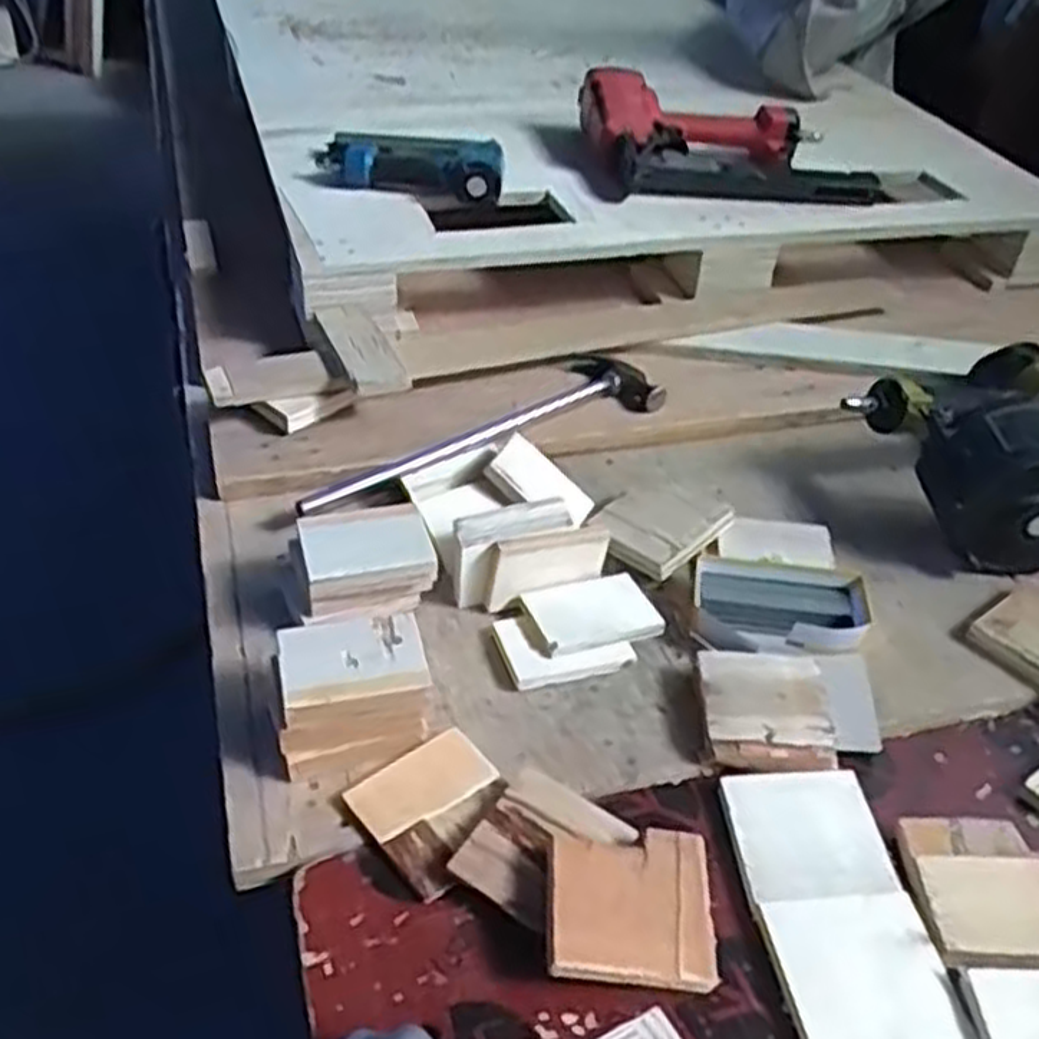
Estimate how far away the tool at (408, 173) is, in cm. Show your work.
Edges: (315, 162), (503, 171)
Physical size across the line of sight ≈ 19.5 cm
Size in the image = √((503 - 315)² + (171 - 162)²) = 188 px
Focal length ≈ 1030 px
Depth = focal length × physical size / size in the image = 1030 × 19.5 / 188 = 106.8 cm
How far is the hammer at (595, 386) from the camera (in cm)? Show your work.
Edges: (297, 502), (666, 390)
Physical size across the line of sight ≈ 34.0 cm
Size in the image = √((666 - 297)² + (502 - 390)²) = 386 px
Depth = focal length × physical size / size in the image = 1030 × 34.0 / 386 = 90.7 cm
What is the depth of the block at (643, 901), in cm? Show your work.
Edges: (546, 917), (713, 917)
Physical size across the line of sight ≈ 9.2 cm
Size in the image = 713 - 546 = 167 px
Depth = focal length × physical size / size in the image = 1030 × 9.2 / 167 = 56.7 cm
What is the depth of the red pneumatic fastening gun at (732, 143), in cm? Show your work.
Edges: (602, 160), (879, 176)
Physical size across the line of sight ≈ 31.4 cm
Size in the image = √((879 - 602)² + (176 - 160)²) = 277 px
Depth = focal length × physical size / size in the image = 1030 × 31.4 / 277 = 116.8 cm
